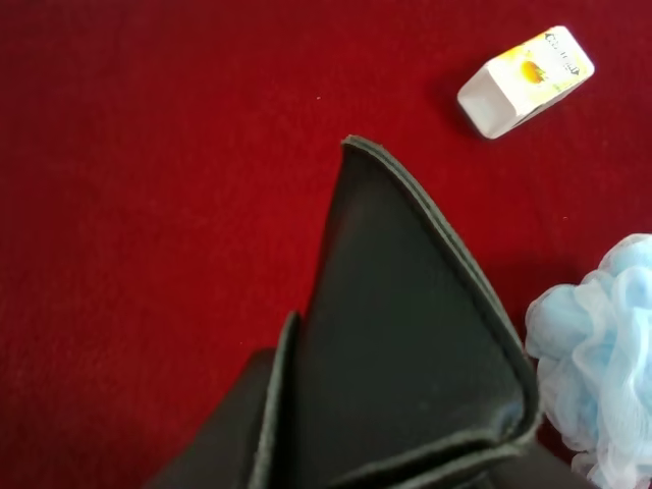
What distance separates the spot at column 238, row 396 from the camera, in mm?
96
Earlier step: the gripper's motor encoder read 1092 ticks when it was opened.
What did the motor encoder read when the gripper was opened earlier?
It read 1092 ticks.
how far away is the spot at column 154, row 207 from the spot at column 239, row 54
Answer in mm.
118
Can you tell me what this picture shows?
A dark gripper reaches over a red surface with a small white box with yellow markings and a pale blue mesh bath pouf on it.
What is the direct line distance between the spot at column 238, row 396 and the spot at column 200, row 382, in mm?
228
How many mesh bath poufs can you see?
There is one mesh bath pouf.
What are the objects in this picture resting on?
A red surface
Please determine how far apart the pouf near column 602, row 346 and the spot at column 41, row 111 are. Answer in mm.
323
